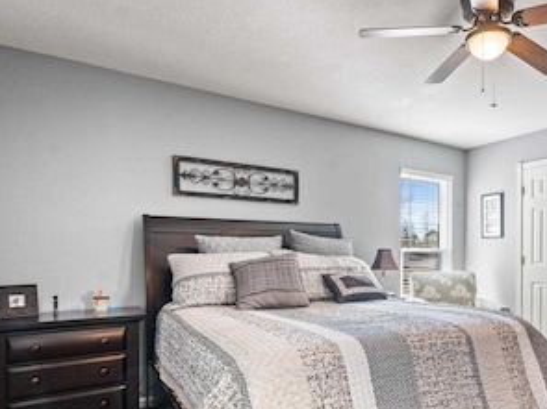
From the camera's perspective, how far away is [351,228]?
4346 millimetres

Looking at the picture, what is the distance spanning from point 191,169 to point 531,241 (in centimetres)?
332

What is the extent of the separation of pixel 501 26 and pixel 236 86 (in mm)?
2245

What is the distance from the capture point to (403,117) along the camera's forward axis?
162 inches

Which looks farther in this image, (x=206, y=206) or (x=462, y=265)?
(x=462, y=265)

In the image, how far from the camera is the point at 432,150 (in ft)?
16.1

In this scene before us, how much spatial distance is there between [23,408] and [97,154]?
168cm

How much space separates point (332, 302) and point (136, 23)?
6.60 feet

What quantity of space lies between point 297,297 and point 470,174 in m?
3.24

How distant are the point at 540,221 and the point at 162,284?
354 centimetres

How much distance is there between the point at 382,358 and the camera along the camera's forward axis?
1563 mm

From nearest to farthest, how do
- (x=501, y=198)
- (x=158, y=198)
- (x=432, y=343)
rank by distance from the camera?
(x=432, y=343), (x=158, y=198), (x=501, y=198)

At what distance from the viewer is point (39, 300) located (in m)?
3.40

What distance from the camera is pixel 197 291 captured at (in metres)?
3.13

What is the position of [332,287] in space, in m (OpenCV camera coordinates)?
(0.44, 0.59, 3.11)

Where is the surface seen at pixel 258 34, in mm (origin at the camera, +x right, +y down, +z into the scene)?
(-31, -983, 2875)

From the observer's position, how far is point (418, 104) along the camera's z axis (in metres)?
3.72

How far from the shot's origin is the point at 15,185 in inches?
135

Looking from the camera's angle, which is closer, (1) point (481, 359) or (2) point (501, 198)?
(1) point (481, 359)

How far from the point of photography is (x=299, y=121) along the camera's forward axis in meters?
4.25

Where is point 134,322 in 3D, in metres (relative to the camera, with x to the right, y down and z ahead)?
(-0.81, 0.77, 3.09)

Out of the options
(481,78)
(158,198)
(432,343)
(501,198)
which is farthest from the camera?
(501,198)

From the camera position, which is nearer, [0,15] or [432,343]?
[432,343]
